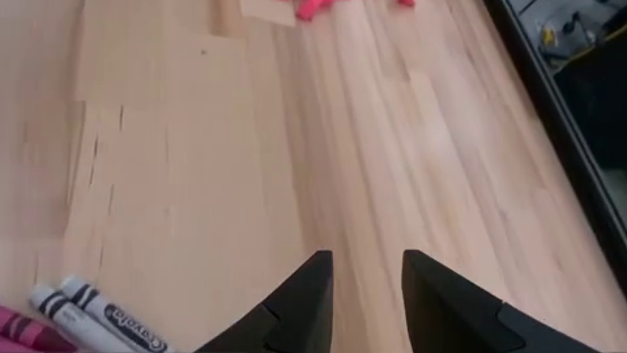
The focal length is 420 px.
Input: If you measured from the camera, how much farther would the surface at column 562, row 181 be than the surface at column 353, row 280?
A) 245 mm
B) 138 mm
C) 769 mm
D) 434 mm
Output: B
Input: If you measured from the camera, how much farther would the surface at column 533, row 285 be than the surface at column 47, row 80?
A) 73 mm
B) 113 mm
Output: A
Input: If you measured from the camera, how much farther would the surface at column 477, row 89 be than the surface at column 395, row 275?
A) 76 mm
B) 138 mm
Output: B
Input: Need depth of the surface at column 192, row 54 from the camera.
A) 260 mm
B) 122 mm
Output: A
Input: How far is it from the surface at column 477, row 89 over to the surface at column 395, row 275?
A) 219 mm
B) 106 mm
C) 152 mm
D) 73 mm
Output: A
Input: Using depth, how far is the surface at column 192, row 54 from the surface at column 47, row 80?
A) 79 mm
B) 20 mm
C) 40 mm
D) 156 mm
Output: A
